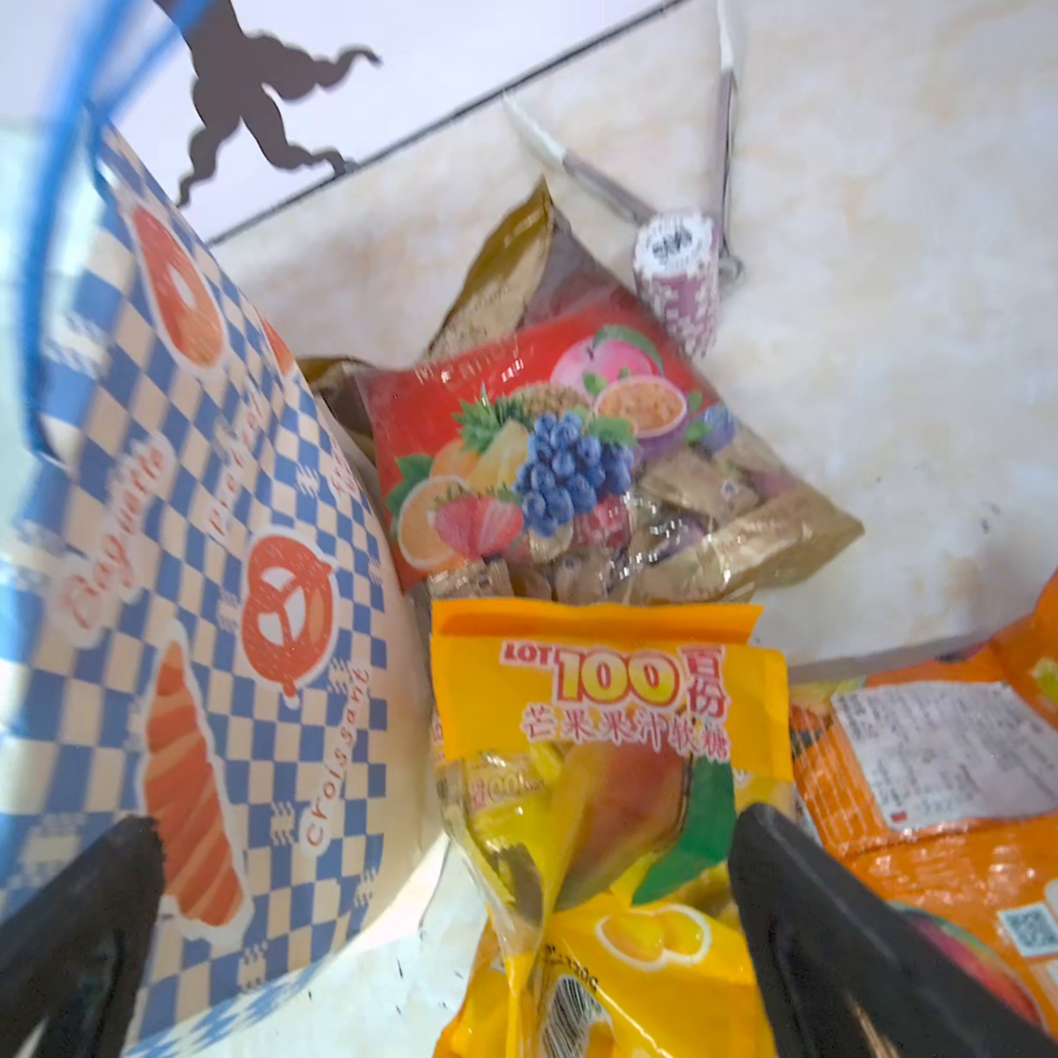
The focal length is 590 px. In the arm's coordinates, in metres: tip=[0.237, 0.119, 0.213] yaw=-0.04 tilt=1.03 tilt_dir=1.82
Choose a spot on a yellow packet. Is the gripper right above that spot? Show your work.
Yellow packet: at (592, 733)
Spot straight below the gripper: (587, 839)
Offset right in the image: about 0.006 m
Offset up in the image: about 0.028 m
Image right, in the arm's axes = (cos(yaw), sin(yaw)) = (cos(-0.04), sin(-0.04)) = (0.999, -0.040)
Image up, in the arm's axes = (-sin(yaw), cos(yaw)) = (0.040, 0.999)
Move = offset right * image right + offset up * image up = 0.006 * (0.999, -0.040) + 0.028 * (0.040, 0.999) = (0.007, 0.028) m
Goal = tip + move = (0.237, 0.119) + (0.007, 0.028) = (0.244, 0.147) m
Distance to move = sqrt(0.007^2 + 0.028^2) = 0.029 m
Lined up (within 0.02 m)? 0.029 >= 0.02, so no
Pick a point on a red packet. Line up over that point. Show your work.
Red packet: at (537, 439)
Spot straight below the gripper: (587, 839)
Offset right in the image: about -0.011 m
Offset up in the image: about 0.160 m
Image right, in the arm's axes = (cos(yaw), sin(yaw)) = (cos(-0.04), sin(-0.04)) = (0.999, -0.040)
Image up, in the arm's axes = (-sin(yaw), cos(yaw)) = (0.040, 0.999)
Move = offset right * image right + offset up * image up = -0.011 * (0.999, -0.040) + 0.160 * (0.040, 0.999) = (-0.005, 0.160) m
Goal = tip + move = (0.237, 0.119) + (-0.005, 0.160) = (0.232, 0.279) m
Distance to move = sqrt((-0.005)^2 + 0.160^2) = 0.160 m
Lined up before the move (within 0.02 m)? 0.160 >= 0.02, so no
